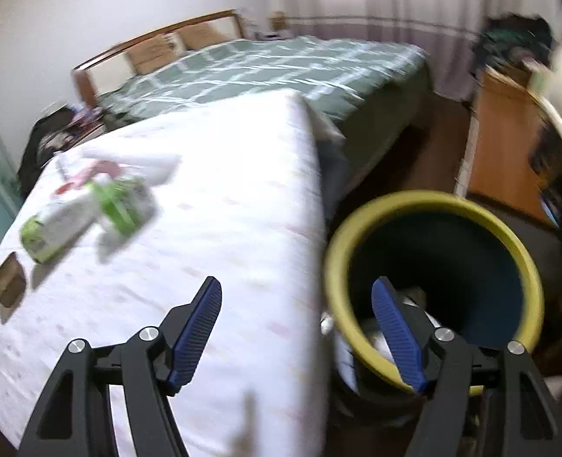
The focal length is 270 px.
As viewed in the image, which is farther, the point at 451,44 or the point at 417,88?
the point at 451,44

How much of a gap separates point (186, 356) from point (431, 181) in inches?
62.61

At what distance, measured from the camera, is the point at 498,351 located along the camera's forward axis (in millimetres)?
61

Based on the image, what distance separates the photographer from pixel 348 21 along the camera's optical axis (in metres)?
2.188

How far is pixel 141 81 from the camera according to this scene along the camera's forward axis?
1.649 meters

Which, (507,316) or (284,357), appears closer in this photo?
(284,357)

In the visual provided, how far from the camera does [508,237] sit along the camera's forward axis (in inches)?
8.80

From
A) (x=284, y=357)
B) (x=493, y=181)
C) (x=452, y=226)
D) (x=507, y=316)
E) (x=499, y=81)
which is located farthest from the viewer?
(x=499, y=81)

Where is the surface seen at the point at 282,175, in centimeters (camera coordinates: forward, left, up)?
(27.7, -0.2, 5.6)

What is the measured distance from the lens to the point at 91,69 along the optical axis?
4.960 ft

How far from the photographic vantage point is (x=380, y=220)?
0.292 m

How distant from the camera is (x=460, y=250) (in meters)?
0.289

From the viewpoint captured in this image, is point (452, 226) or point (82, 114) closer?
point (452, 226)

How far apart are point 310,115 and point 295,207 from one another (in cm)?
24.4

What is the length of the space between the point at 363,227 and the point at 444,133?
1.952m

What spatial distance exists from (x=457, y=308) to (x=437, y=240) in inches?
4.46

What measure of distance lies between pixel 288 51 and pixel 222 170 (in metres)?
1.781

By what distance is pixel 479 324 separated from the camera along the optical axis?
256 mm

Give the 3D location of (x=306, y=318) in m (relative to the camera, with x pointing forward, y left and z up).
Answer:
(0.180, -0.018, -0.063)

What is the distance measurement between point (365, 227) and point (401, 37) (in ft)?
9.153

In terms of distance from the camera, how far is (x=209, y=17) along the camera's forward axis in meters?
2.105

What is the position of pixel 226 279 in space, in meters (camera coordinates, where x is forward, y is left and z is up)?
(0.199, 0.042, -0.039)

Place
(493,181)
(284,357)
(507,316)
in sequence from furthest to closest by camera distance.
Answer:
(493,181) → (507,316) → (284,357)
